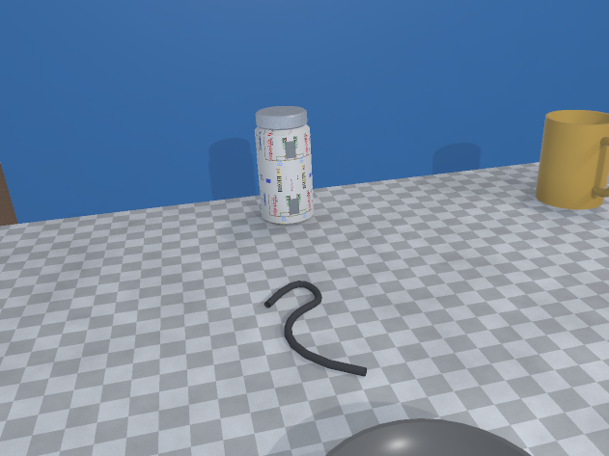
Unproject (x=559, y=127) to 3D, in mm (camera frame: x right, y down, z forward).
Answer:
(291, -115, 632)

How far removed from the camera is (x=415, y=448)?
0.312 metres

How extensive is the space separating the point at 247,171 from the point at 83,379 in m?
0.523

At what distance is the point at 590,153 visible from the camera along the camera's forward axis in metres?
0.624

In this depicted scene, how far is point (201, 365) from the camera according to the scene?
1.378ft

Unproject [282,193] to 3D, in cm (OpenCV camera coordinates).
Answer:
(-2.5, -3.8, 62.6)

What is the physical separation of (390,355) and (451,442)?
0.370 feet

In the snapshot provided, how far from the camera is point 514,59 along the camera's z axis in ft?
3.002

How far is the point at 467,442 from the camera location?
307mm

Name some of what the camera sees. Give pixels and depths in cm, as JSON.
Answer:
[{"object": "mug", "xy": [579, 159], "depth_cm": 62.9}, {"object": "jar", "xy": [284, 165], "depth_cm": 61.3}]

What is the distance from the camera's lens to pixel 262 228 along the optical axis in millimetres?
648

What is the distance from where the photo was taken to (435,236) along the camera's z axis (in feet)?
1.981

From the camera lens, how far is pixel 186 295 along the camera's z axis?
516 millimetres
